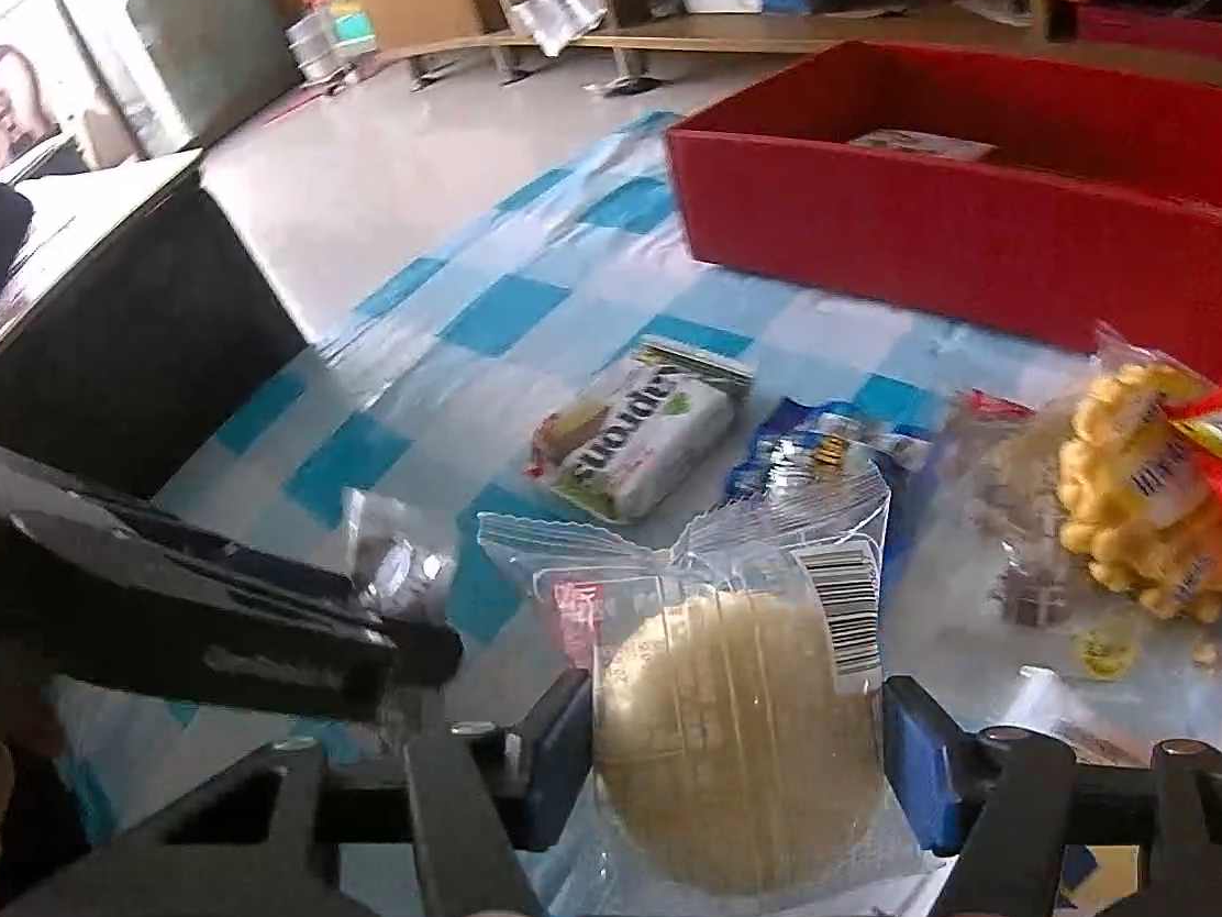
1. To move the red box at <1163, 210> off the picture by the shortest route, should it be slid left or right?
Right
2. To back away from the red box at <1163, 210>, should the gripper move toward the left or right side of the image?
Left
